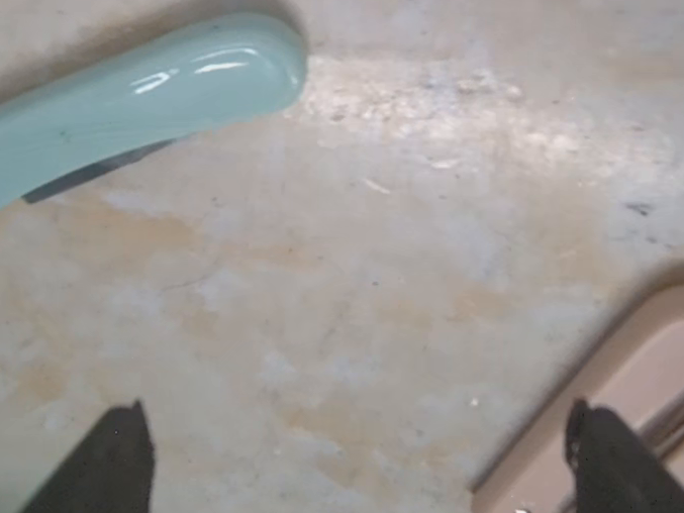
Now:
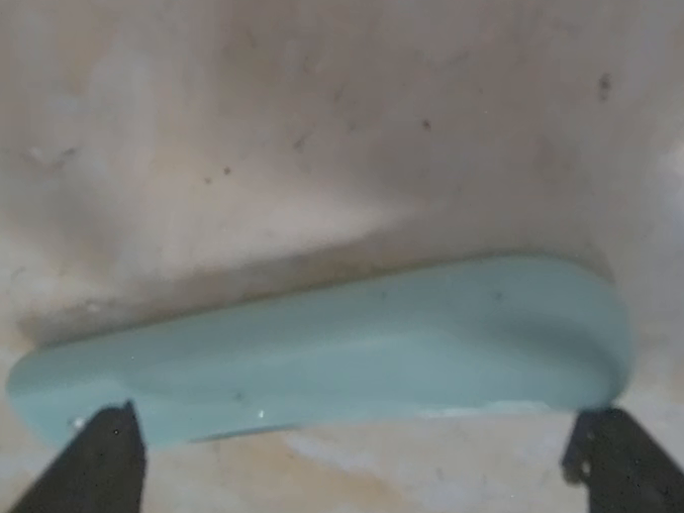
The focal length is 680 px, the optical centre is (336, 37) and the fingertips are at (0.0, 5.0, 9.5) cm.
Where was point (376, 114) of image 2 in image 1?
out of view
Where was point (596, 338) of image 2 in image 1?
[281, 49]
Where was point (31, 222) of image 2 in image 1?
out of view
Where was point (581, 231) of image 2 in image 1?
out of view
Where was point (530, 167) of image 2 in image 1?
out of view
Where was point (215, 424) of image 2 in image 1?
[49, 172]
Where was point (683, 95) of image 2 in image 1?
out of view
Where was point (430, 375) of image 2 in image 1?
[188, 96]
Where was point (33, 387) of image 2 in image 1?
out of view
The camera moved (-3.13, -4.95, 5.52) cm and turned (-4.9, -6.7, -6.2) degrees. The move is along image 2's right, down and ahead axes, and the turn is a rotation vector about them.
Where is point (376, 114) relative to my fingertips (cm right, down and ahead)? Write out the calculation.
In image 1: out of view, so can't triangulate
Depth ≈ 8.4 cm
Right of the camera = (x − centre x) × depth / focal length = (376 − 336) × 8.4 / 680 = 0.5 cm
Down from the camera = (y − centre y) × depth / focal length = (114 − 37) × 8.4 / 680 = 1.0 cm
Offset = (right, down, depth) − fingertips = (0.5, 1.0, 8.4) − (0.0, 5.0, 9.5) = (0.5, -4.0, -1.1) cm
Between the fingers? no
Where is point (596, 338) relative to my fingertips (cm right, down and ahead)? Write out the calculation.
In image 1: (281, 49)
Lens distortion: small
Without the rotation = (281, 49) rotated by (4.9, 6.7, 6.2) degrees = (363, -11)
Parallax in y = -11 − 338 = -349 px
Pixels from centre = -11 − 37 = -48 px
Depth = (focal length × move down − pixels from centre × move ahead) / parallax = (680 × (-4.95) − (-48) × 5.52) / (-349) = (-3366 − (-264.96)) / (-349) = -3101.04 / (-349) = 8.9 cm
Right of the camera ≈ 3.4 cm
Down from the camera ≈ 3.7 cm
Offset = (right, down, depth) − fingertips = (3.4, 3.7, 8.9) − (0.0, 5.0, 9.5) = (3.4, -1.3, -0.6) cm
Between the fingers? maybe
